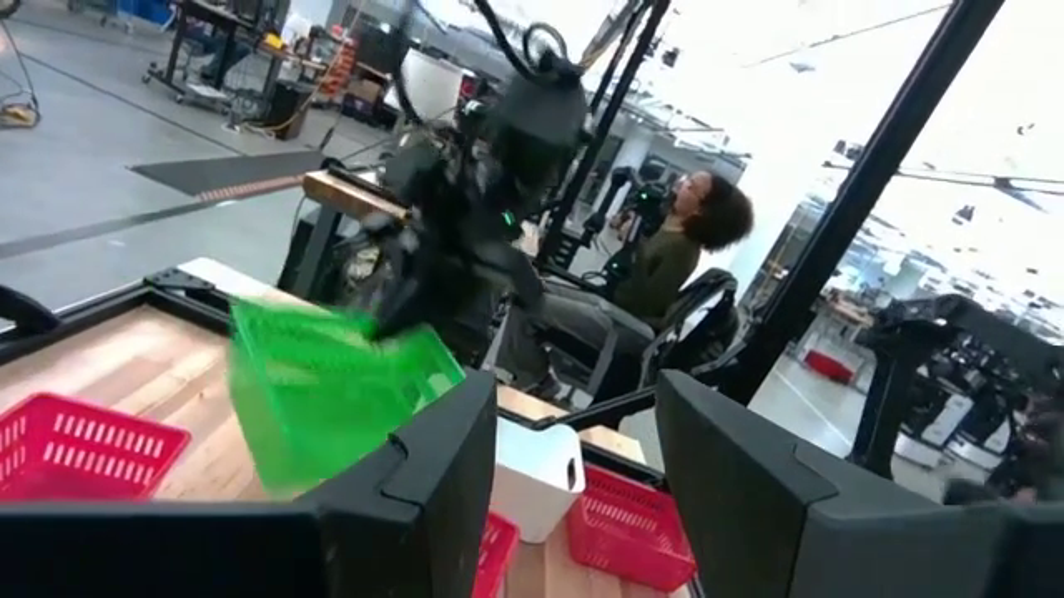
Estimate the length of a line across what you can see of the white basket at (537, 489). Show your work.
Actual size ~ 12.6 cm
Opposite edges: (533, 542), (543, 430)
Size in the image = sqrt((543 - 533)**2 + (542 - 430)**2) = 112 px
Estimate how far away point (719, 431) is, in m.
0.08
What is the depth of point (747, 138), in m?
4.38
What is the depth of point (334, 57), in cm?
488.1
